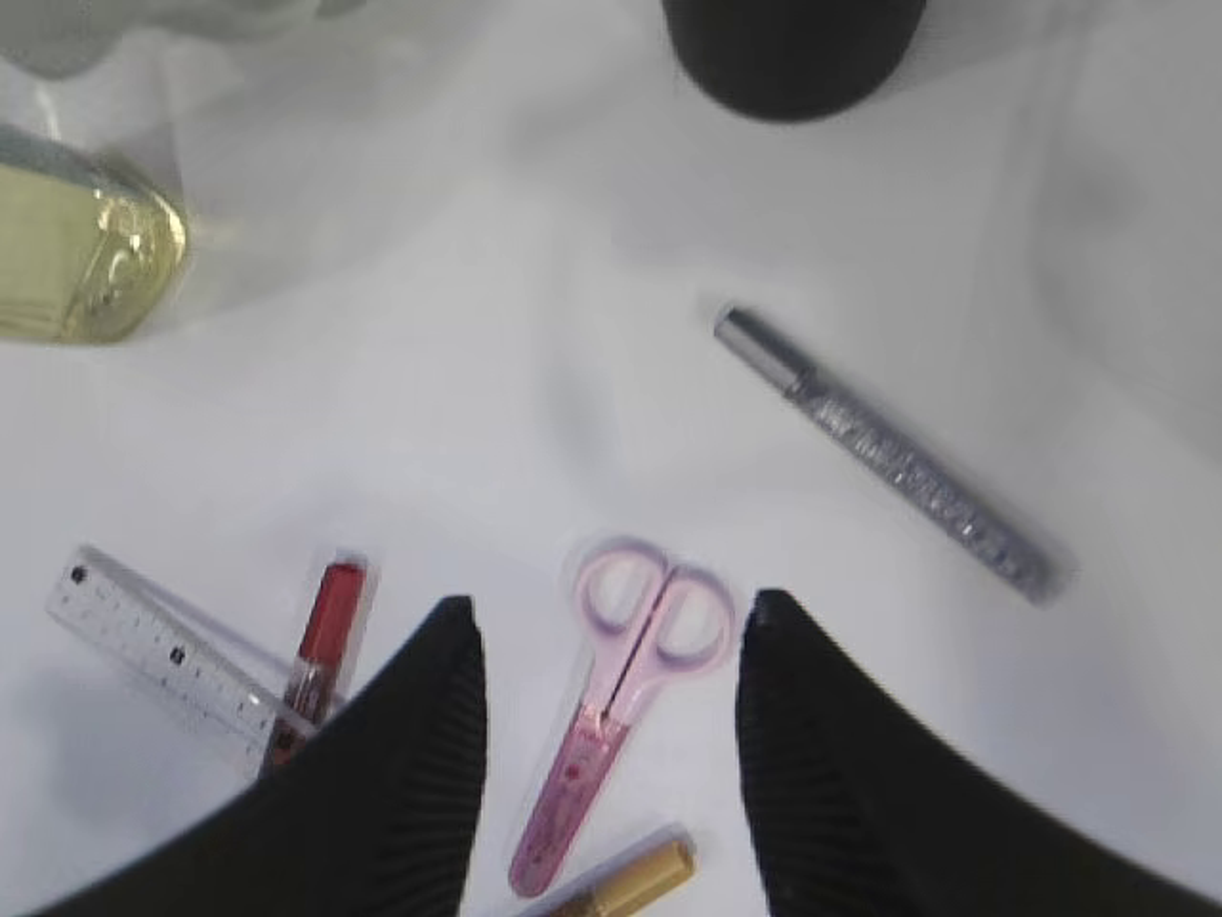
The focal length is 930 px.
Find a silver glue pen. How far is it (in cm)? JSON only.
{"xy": [883, 457], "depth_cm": 29.0}
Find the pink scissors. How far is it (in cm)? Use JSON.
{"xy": [621, 717], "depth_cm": 30.9}
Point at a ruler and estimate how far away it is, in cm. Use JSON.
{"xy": [168, 656], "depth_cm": 33.1}
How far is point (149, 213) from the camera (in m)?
0.31
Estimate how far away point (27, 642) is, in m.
0.35
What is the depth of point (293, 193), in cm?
32.6
